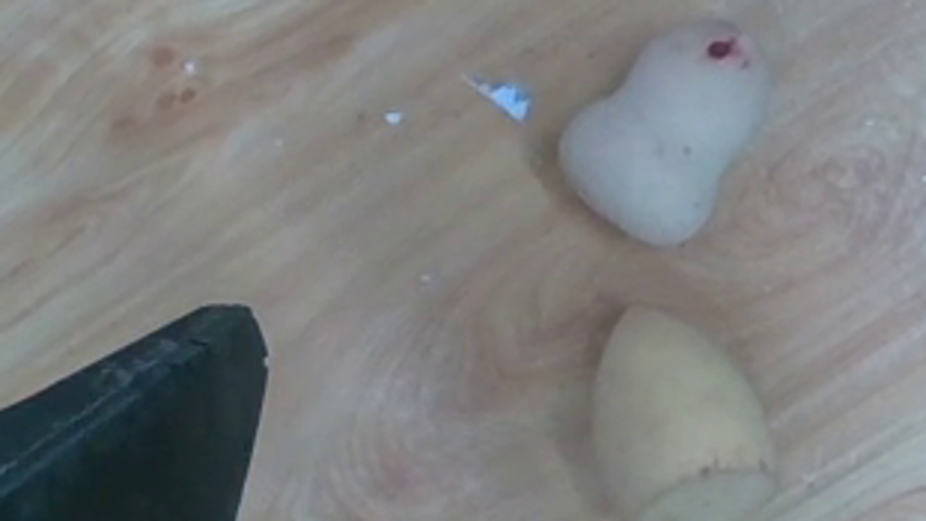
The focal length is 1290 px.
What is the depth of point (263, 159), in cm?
31.3
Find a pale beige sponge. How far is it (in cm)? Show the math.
Location: (653, 141)
Endpoints: (600, 212), (758, 54)
Span in the image = √((758 - 600)² + (212 - 54)²) = 223 px
Real span ≈ 5.0 cm
Depth = focal length · real span / span in the image = 1290 · 5.0 / 223 = 28.9 cm
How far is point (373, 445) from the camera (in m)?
0.311
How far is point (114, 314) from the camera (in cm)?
31.0
